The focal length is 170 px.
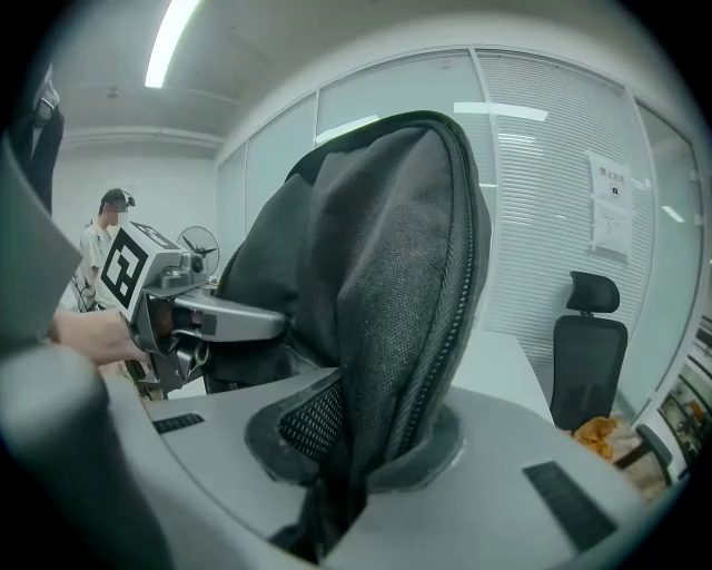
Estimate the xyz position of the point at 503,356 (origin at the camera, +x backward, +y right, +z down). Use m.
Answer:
(-0.508, 0.579, 0.290)

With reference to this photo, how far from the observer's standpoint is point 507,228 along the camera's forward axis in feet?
1.88

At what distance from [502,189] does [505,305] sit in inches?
20.88

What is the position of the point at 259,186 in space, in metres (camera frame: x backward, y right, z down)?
(-1.284, -0.885, -0.885)

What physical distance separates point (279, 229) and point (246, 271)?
0.174 ft

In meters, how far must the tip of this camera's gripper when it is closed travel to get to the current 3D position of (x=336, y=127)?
1.27

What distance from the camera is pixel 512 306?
2.052ft

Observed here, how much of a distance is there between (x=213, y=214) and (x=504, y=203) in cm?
309.1

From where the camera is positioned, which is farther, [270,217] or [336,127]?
[336,127]

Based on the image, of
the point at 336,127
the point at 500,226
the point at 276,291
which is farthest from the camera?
the point at 336,127

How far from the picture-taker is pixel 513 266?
0.59 metres

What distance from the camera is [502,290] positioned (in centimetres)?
64.0

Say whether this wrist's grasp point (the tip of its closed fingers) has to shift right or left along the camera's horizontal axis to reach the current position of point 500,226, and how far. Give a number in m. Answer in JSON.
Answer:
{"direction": "right", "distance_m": 0.639}

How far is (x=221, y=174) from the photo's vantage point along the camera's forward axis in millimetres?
1662

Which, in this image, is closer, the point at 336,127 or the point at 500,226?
the point at 500,226

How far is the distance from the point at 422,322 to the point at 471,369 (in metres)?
0.61

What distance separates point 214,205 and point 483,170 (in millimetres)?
2993

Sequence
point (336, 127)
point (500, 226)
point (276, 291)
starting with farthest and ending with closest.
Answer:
point (336, 127), point (500, 226), point (276, 291)

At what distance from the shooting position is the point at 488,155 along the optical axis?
526mm

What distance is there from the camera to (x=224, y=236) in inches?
72.57

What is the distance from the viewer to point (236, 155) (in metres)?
1.42

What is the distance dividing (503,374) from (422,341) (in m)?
0.65

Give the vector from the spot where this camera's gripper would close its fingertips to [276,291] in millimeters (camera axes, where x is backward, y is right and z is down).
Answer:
(-42, -68, -46)

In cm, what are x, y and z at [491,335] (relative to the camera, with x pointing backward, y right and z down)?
(-66.4, 64.6, 25.1)

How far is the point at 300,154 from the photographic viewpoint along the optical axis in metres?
1.00
